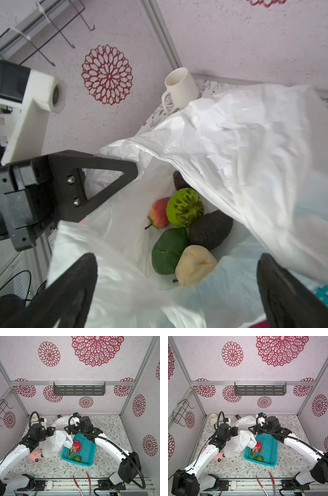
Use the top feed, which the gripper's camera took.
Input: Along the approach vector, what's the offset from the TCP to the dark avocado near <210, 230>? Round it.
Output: Roughly 0.18 meters
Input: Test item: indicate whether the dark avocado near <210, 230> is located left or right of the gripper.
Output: Right
